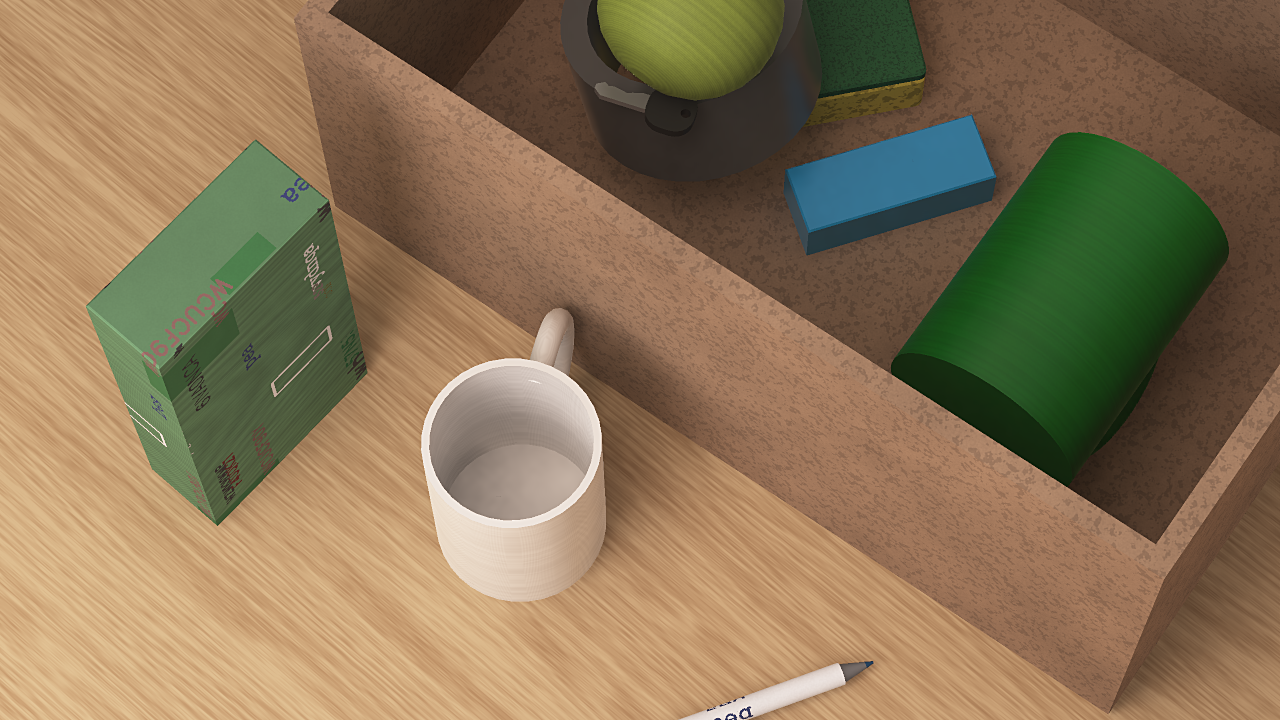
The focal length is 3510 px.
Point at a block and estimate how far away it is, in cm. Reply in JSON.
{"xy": [889, 184], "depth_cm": 143.0}
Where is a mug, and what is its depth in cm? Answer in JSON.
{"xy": [518, 470], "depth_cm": 141.0}
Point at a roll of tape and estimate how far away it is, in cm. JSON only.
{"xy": [719, 121], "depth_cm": 136.9}
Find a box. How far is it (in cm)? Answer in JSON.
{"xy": [233, 331], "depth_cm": 128.1}
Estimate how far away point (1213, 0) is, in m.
1.41
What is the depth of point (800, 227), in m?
1.44
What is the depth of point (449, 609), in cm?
139.3
